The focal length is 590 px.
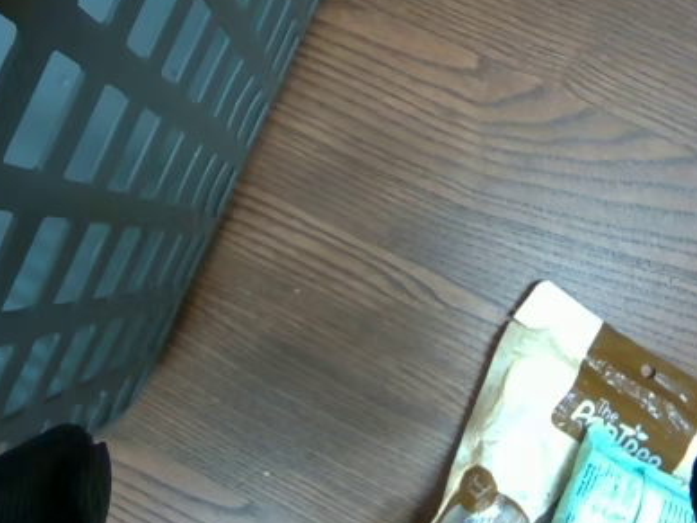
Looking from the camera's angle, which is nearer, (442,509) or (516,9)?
(442,509)

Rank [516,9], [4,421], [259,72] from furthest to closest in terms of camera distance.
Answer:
[516,9] → [259,72] → [4,421]

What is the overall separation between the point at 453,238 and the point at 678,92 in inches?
5.90

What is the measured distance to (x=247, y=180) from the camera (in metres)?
0.341

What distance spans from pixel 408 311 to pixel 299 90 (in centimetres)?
14.2

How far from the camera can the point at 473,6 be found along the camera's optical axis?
328mm

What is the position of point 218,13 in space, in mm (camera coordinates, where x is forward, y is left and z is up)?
(202, 45, 85)

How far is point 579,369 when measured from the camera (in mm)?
306

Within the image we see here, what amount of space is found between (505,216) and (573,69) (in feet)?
0.302

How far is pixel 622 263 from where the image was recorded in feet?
1.033

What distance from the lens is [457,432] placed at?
0.323 meters

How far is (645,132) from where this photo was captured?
1.034 feet

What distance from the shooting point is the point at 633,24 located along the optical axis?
0.317 m

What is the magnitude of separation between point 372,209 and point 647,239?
6.06 inches

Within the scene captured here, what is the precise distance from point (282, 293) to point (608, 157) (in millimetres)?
199

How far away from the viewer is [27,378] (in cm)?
19.3

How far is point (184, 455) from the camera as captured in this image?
1.119 ft

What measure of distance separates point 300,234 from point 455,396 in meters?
0.126

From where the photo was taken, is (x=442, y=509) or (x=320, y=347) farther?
(x=320, y=347)

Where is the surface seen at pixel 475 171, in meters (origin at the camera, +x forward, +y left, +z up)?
(0.325, -0.072, 0.051)

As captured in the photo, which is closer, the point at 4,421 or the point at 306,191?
the point at 4,421

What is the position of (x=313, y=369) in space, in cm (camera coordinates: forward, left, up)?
(33.3, 1.9, -6.1)

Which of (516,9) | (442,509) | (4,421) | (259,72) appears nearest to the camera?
(4,421)
